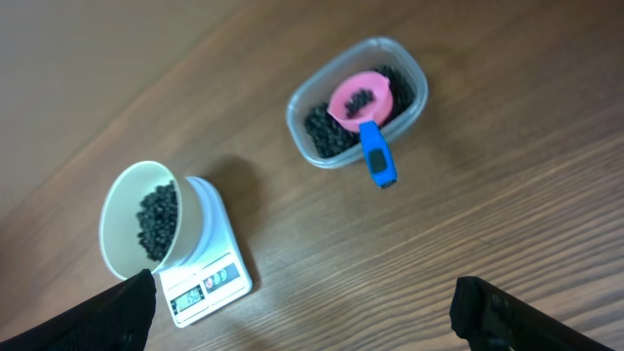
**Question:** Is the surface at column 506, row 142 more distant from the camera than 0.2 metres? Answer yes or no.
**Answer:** Yes

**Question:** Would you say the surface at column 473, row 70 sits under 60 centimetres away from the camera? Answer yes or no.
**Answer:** Yes

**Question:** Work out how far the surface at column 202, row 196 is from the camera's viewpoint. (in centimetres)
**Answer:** It's about 47.8 centimetres away.

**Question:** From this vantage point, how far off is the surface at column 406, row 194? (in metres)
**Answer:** Approximately 0.386 metres.

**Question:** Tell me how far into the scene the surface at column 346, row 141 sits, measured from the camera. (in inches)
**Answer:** The surface at column 346, row 141 sits about 15.3 inches away.

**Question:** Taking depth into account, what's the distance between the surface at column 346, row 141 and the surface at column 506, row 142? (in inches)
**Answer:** Looks like 7.0 inches.

